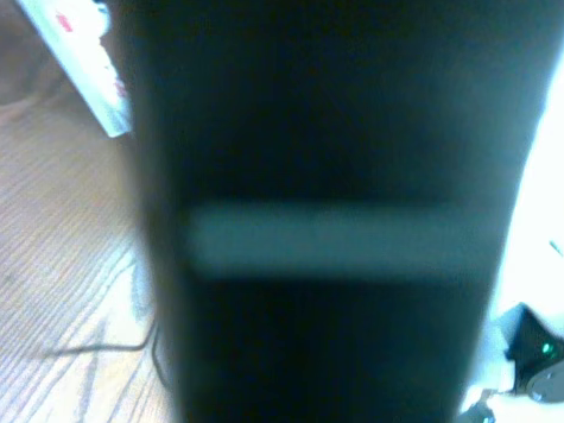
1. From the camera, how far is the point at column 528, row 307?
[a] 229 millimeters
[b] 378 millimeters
[b] 378 millimeters
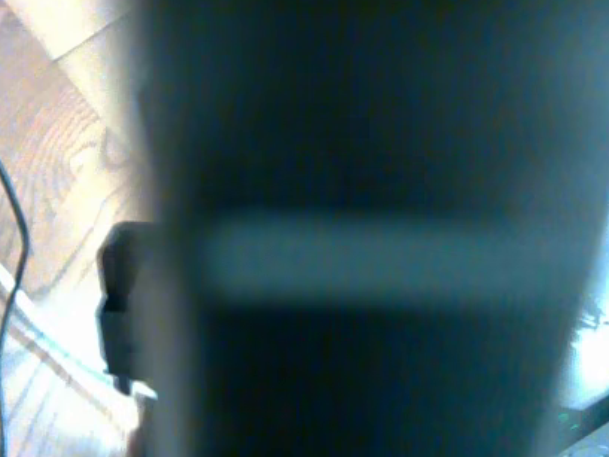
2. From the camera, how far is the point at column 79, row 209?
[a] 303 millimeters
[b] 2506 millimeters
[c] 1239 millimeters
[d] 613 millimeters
[d] 613 millimeters
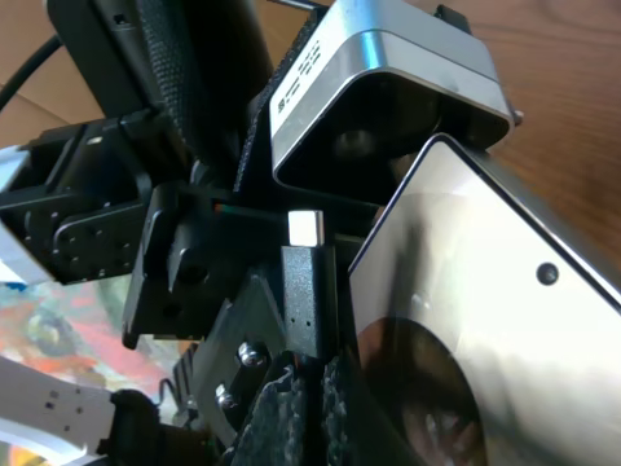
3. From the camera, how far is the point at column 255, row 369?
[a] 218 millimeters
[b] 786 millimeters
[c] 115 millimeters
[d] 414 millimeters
[c] 115 millimeters
